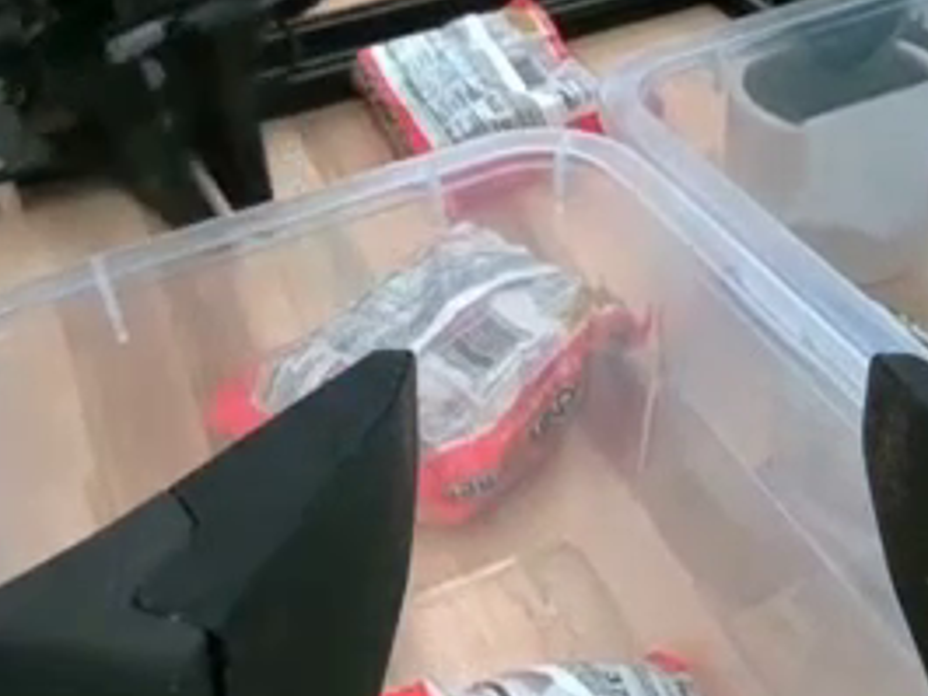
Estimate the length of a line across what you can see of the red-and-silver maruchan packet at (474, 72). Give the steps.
Real size ≈ 11.0 cm
Edge pixels: (359, 86), (575, 61)
Apparent size = √((575 - 359)² + (86 - 61)²) = 217 px
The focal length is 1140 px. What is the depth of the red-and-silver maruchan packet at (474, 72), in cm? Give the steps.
Depth = focal length × real size / apparent size = 1140 × 11.0 / 217 = 57.8 cm
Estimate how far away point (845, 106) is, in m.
0.397
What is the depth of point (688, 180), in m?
0.296
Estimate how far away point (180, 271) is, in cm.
28.9
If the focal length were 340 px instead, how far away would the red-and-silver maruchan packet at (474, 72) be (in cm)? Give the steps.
Depth = focal length × real size / apparent size = 340 × 11.0 / 217 = 17.2 cm
